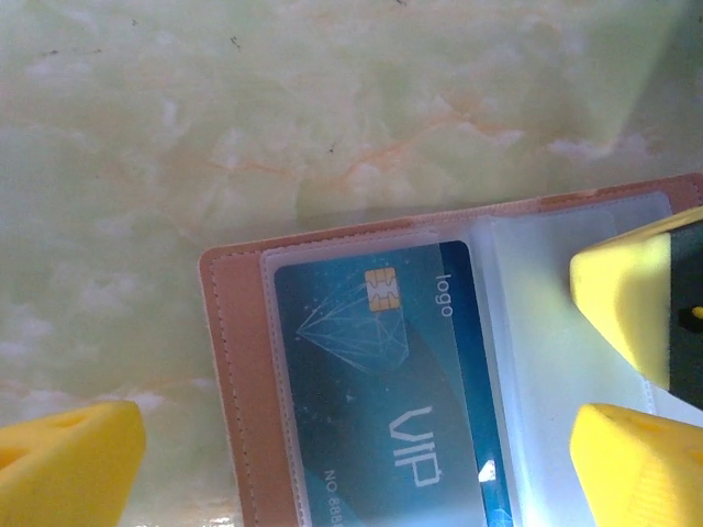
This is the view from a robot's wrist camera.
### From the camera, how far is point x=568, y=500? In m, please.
0.125 m

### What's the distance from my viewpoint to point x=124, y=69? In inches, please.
4.8 in

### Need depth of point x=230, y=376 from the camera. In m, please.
0.118 m

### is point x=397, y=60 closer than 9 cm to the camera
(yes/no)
no

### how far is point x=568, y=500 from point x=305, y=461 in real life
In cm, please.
7.8 cm

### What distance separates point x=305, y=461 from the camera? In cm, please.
11.6 cm

